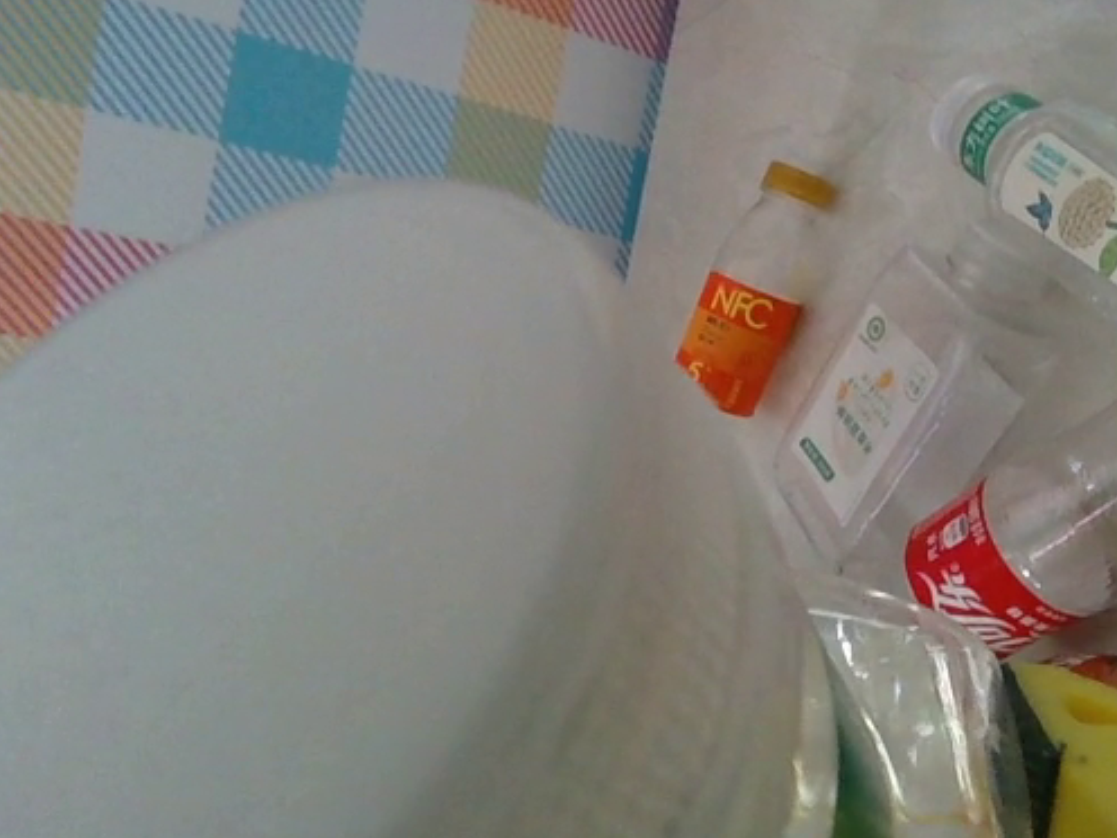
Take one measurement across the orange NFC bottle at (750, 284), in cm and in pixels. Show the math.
Real size ~ 5.6 cm
Edges: (714, 268), (800, 307)
Size in pixels = sqrt((800 - 714)**2 + (307 - 268)**2) = 94 px
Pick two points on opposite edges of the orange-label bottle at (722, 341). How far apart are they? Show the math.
Real size ~ 5.7 cm
Edges: (687, 327), (774, 363)
Size in pixels = sqrt((774 - 687)**2 + (363 - 327)**2) = 94 px
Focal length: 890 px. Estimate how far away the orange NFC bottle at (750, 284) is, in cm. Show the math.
Distance = focal length * real size / size in pixels = 890 * 5.6 / 94 = 53.0 cm
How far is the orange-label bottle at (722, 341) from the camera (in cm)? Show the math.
Distance = focal length * real size / size in pixels = 890 * 5.7 / 94 = 54.0 cm
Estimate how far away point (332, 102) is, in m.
0.720
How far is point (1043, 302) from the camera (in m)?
0.369
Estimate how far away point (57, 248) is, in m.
0.645
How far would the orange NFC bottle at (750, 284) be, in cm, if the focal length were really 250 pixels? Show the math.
Distance = focal length * real size / size in pixels = 250 * 5.6 / 94 = 14.9 cm
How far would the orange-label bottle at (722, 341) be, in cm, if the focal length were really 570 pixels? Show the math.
Distance = focal length * real size / size in pixels = 570 * 5.7 / 94 = 34.6 cm
